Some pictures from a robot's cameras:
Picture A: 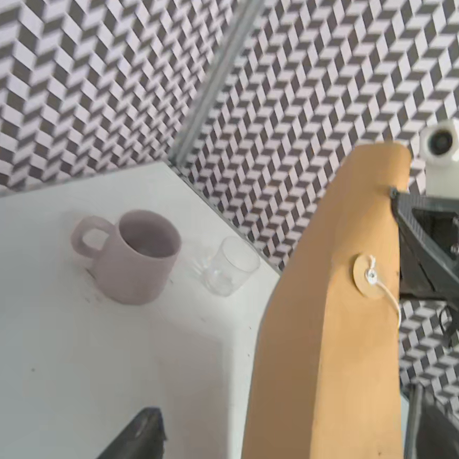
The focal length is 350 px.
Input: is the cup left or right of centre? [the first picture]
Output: left
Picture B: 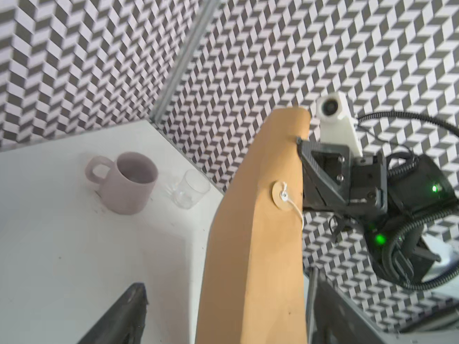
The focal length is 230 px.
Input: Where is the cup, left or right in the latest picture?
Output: left
